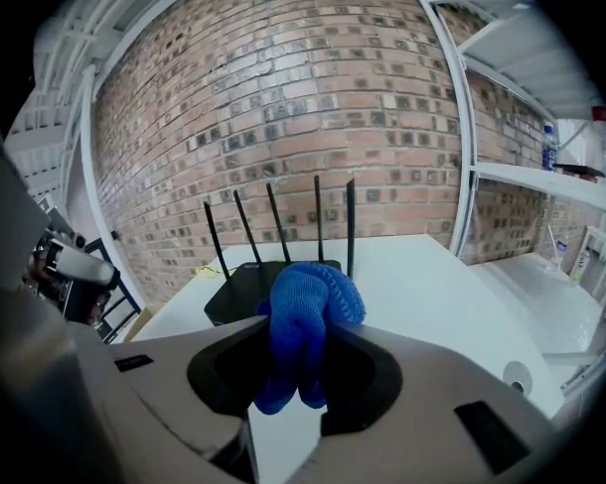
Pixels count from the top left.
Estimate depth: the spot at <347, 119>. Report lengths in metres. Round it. roughly 0.38 meters
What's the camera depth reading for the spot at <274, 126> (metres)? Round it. roughly 0.42 meters
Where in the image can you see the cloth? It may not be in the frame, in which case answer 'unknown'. <301, 321>
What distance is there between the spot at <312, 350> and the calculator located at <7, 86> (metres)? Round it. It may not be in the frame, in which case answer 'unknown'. unknown
